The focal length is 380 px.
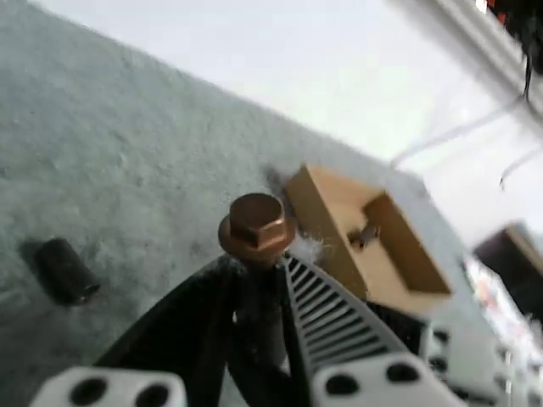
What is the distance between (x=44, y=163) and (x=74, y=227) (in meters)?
0.052

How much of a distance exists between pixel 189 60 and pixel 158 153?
173 mm

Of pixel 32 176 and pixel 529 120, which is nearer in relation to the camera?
pixel 32 176

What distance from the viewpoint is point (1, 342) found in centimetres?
16.7

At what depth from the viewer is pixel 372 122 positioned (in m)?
0.613

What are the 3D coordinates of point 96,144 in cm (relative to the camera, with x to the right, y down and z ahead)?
(-12.9, -4.4, 28.4)

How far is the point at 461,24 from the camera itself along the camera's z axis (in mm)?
495

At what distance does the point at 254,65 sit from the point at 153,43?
0.400 ft

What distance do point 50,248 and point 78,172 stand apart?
0.245 ft

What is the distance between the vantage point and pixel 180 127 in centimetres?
36.7

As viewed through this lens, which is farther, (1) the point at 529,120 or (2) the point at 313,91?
(1) the point at 529,120

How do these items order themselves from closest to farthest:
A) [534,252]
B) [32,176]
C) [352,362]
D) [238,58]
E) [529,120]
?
[352,362] < [32,176] < [238,58] < [529,120] < [534,252]

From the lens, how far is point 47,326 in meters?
0.183

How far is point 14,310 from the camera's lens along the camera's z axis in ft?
0.588

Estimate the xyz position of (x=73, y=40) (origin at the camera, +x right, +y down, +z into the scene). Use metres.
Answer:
(-0.182, -0.151, 0.354)

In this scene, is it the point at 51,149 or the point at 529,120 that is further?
the point at 529,120

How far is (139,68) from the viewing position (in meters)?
0.393

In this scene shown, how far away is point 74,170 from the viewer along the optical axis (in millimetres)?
255

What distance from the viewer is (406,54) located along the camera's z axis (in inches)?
20.83

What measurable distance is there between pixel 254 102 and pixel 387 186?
0.852 feet

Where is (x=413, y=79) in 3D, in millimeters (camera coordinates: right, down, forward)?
(210, -183, 566)

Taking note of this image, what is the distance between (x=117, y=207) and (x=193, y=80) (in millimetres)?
240

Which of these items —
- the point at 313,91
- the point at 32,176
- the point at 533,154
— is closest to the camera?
the point at 32,176
